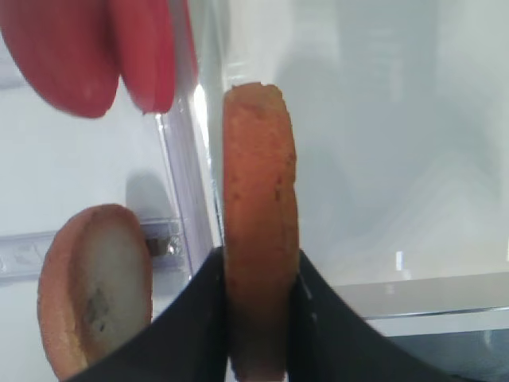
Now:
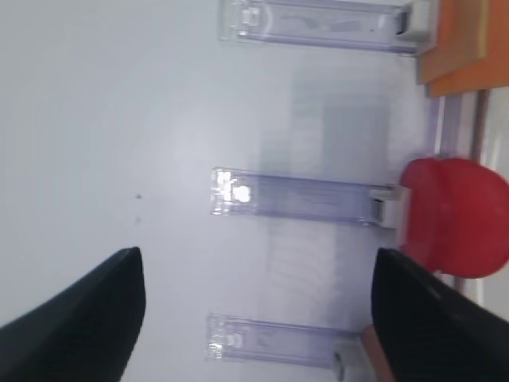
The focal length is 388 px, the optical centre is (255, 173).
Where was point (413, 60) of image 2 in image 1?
out of view
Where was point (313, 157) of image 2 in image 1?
out of view
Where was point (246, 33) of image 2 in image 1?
out of view
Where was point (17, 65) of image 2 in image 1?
out of view
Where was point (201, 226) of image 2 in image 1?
out of view
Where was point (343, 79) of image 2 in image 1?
out of view
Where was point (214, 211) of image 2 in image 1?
out of view
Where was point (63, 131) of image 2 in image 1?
out of view
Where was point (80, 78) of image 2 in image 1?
out of view
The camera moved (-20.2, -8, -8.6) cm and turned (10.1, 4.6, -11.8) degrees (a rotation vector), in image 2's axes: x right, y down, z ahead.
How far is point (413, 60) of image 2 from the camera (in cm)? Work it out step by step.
In image 1: out of view, so can't triangulate
Depth ≈ 30.6 cm
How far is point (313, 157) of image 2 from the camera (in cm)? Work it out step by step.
In image 1: out of view, so can't triangulate
Depth ≈ 31.8 cm
